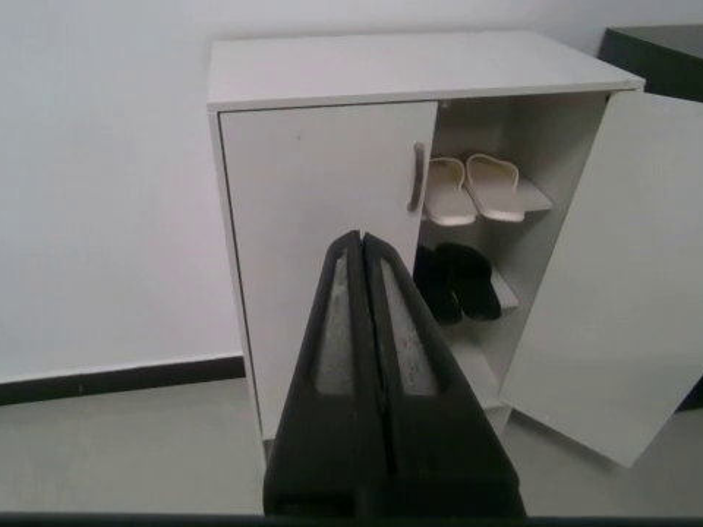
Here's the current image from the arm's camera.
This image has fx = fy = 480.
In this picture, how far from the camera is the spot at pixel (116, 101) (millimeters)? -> 813 millimeters, roughly.
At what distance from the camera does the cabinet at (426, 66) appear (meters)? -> It's about 0.678 meters away.
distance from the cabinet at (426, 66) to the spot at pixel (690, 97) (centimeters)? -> It's about 43.4 centimeters.
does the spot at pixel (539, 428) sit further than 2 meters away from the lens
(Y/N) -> N
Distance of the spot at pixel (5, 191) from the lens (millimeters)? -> Its depth is about 857 millimeters.
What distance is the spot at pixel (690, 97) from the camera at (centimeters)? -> Close to 77.6 centimeters.
